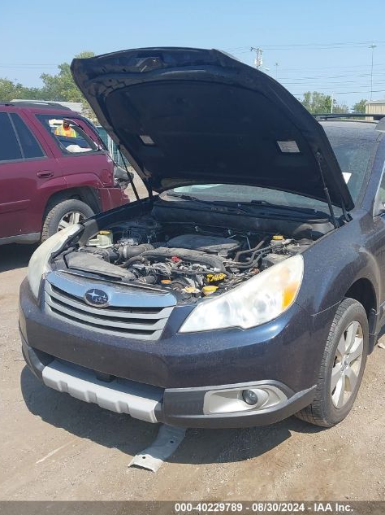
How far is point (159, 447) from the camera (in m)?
3.074
